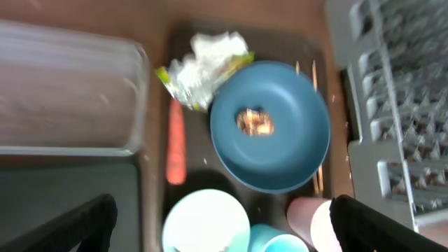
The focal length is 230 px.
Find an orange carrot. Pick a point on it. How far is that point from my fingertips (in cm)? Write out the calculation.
Where the fingertips would meet: pixel (223, 206), depth ~ 9.5 cm
Orange carrot: pixel (176, 161), depth ~ 33.1 cm
Forward = object depth - fingertip depth = 33.1 - 9.5 = 23.6 cm
Right of the fingertips ~ -7.1 cm
Down from the fingertips ~ 1.7 cm
Total distance = sqrt(forward**2 + right**2 + down**2) = sqrt(23.6**2 + (-7.1)**2 + 1.7**2) = 24.7 cm
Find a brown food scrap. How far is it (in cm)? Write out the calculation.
Location: (254, 121)
Edge pixels: (236, 122), (271, 121)
Size in the image = sqrt((271 - 236)**2 + (122 - 121)**2) = 35 px
Physical size ~ 5.7 cm
Distance = focal length * physical size / size in the image = 230 * 5.7 / 35 = 37.5 cm
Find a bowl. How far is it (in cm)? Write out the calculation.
Location: (273, 161)
Edge pixels: (234, 75), (307, 180)
Size in the image = sqrt((307 - 234)**2 + (180 - 75)**2) = 128 px
Physical size ~ 20.2 cm
Distance = focal length * physical size / size in the image = 230 * 20.2 / 128 = 36.3 cm
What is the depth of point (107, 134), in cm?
33.8
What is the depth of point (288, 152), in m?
0.403
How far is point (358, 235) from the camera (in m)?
0.080
